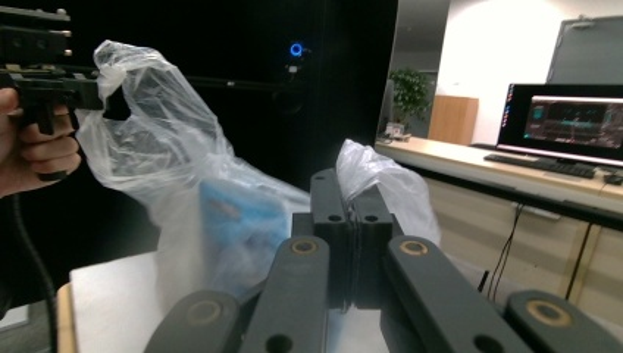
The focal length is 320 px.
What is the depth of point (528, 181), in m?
1.304
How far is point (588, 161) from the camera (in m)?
1.471
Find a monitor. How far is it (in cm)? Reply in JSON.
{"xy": [562, 124], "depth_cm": 152.5}
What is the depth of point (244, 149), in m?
1.781
